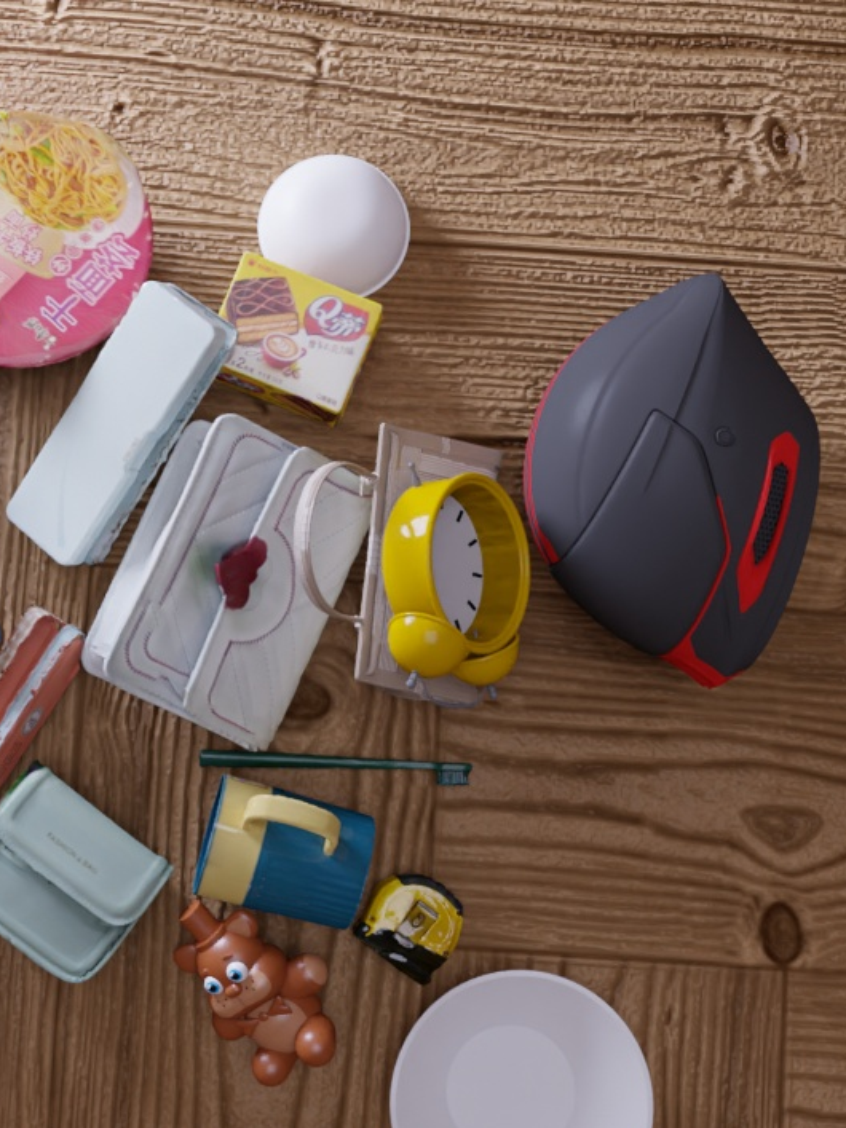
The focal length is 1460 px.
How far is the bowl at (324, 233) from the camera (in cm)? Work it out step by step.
Edge pixels: (256, 225), (410, 225)
Real span ≈ 10.9 cm
Span in pixels = 410 - 256 = 154 px
Depth = focal length · real span / span in pixels = 1460 · 10.9 / 154 = 103.3 cm
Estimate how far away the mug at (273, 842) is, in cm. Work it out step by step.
Edge pixels: (203, 833), (369, 874)
Real span ≈ 11.2 cm
Span in pixels = √((369 - 203)² + (874 - 833)²) = 171 px
Depth = focal length · real span / span in pixels = 1460 · 11.2 / 171 = 95.6 cm
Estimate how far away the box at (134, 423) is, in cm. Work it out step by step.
Edge pixels: (197, 300), (43, 551)
Real span ≈ 20.0 cm
Span in pixels = √((197 - 43)² + (551 - 300)²) = 294 px
Depth = focal length · real span / span in pixels = 1460 · 20.0 / 294 = 99.3 cm
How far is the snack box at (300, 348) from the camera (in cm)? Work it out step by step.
Edge pixels: (219, 310), (361, 367)
Real span ≈ 10.7 cm
Span in pixels = √((361 - 219)² + (367 - 310)²) = 153 px
Depth = focal length · real span / span in pixels = 1460 · 10.7 / 153 = 102.1 cm
